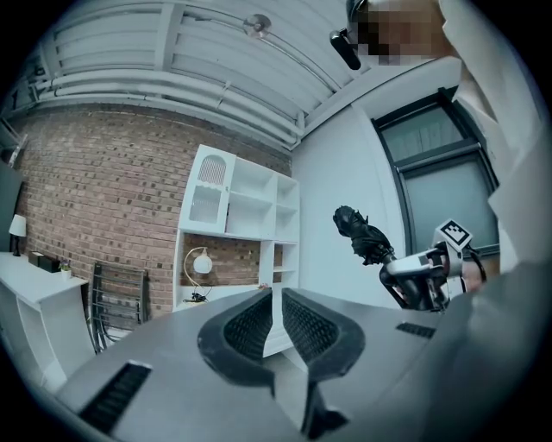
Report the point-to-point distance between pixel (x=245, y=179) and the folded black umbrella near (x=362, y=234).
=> 1230 millimeters
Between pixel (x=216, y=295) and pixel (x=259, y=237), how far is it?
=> 590 millimeters
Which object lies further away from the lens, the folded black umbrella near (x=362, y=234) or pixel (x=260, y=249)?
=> Pixel (x=260, y=249)
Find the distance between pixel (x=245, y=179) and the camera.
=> 1291 millimeters
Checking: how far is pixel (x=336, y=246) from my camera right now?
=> 1106 millimeters
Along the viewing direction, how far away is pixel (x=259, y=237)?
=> 1049 millimeters
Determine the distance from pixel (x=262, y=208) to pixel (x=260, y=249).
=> 404 millimeters
